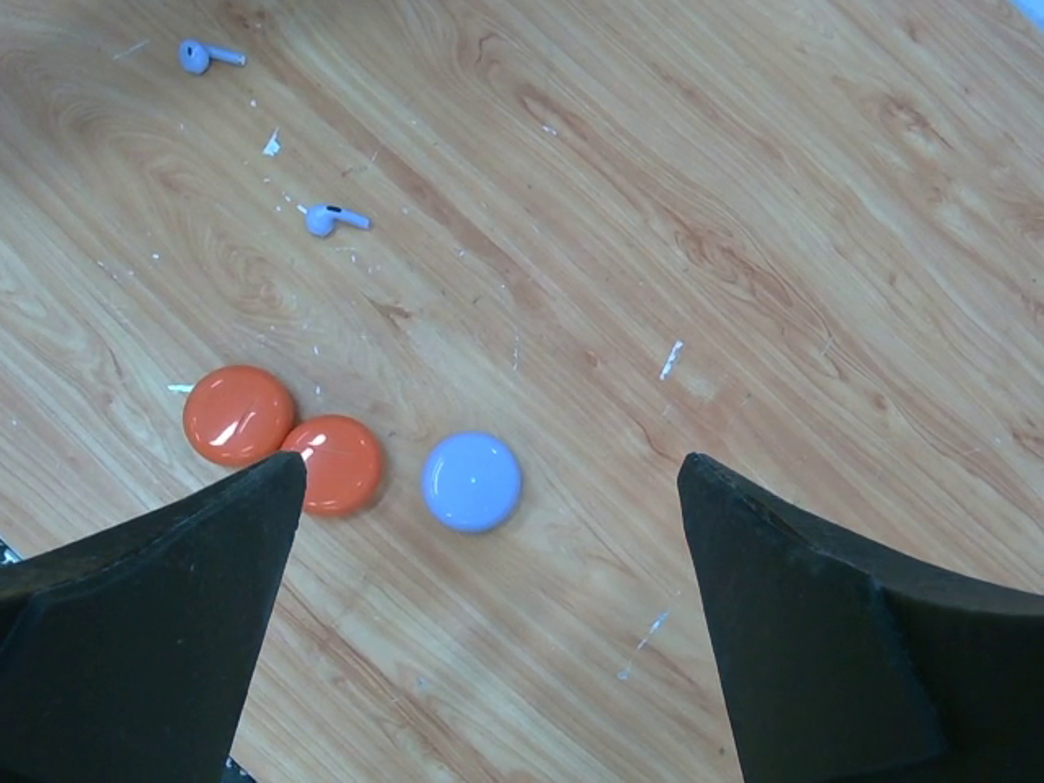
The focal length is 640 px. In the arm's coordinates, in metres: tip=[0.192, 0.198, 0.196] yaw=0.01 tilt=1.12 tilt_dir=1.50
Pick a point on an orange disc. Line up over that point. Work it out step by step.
Orange disc: pixel (237, 420)
Going straight down, the gripper lands at: (442, 510)
Offset right in the picture ≈ -0.097 m
Offset up in the picture ≈ 0.040 m
Picture right, in the arm's axes = (cos(yaw), sin(yaw)) = (cos(0.01), sin(0.01)) = (1.000, 0.010)
Picture up, in the arm's axes = (-sin(yaw), cos(yaw)) = (-0.010, 1.000)
Move = offset right × picture right + offset up × picture up = -0.097 × (1.000, 0.010) + 0.040 × (-0.010, 1.000) = (-0.097, 0.039) m
Target = tip + move = (0.192, 0.198) + (-0.097, 0.039) = (0.095, 0.237) m
Distance to move = √((-0.097)² + 0.039²) = 0.105 m
Lined up before the move (within 0.02 m)? 0.105 ≥ 0.02, so no
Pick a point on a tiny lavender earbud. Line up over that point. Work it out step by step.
Tiny lavender earbud: pixel (193, 53)
Going straight down, the gripper lands at: (442, 510)
Offset right in the picture ≈ -0.144 m
Offset up in the picture ≈ 0.242 m
Picture right, in the arm's axes = (cos(yaw), sin(yaw)) = (cos(0.01), sin(0.01)) = (1.000, 0.010)
Picture up, in the arm's axes = (-sin(yaw), cos(yaw)) = (-0.010, 1.000)
Move = offset right × picture right + offset up × picture up = -0.144 × (1.000, 0.010) + 0.242 × (-0.010, 1.000) = (-0.146, 0.241) m
Target = tip + move = (0.192, 0.198) + (-0.146, 0.241) = (0.046, 0.439) m
Distance to move = √((-0.146)² + 0.241²) = 0.282 m
Lined up before the move (within 0.02 m)? 0.282 ≥ 0.02, so no
